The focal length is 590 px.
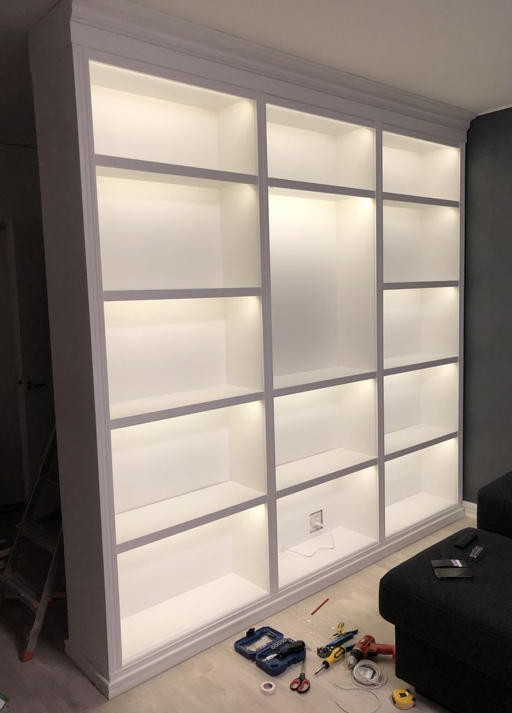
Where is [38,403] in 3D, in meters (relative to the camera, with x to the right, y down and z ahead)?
(-1.52, 0.33, 4.10)

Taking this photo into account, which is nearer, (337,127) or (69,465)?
(69,465)

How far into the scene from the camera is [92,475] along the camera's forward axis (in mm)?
2238

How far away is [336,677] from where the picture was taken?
93.0 inches

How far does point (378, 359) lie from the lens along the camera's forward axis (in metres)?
3.23

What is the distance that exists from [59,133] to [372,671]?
96.0 inches

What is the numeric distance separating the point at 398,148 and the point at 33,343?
8.89 ft

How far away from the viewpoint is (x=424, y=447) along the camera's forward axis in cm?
360

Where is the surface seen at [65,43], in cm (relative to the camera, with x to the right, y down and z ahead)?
(-67, -109, 205)

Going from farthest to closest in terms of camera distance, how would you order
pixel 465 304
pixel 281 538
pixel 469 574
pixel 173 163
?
pixel 465 304 > pixel 281 538 > pixel 173 163 > pixel 469 574

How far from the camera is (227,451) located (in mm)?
2957

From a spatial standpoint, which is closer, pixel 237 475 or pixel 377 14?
pixel 377 14

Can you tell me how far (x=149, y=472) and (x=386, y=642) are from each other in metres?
1.29

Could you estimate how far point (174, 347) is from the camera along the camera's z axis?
2721 mm

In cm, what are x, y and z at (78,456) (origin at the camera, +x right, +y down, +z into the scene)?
(-71, 40, 233)

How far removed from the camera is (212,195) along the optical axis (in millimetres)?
2793

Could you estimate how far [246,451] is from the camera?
2848 mm

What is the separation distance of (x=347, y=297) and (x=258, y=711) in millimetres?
2079

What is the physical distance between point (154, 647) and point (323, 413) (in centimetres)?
154

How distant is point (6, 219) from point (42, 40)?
1.98 metres

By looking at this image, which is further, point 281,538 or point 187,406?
point 281,538

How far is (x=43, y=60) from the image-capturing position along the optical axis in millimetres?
2197

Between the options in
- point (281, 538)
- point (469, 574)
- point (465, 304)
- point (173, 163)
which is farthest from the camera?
point (465, 304)
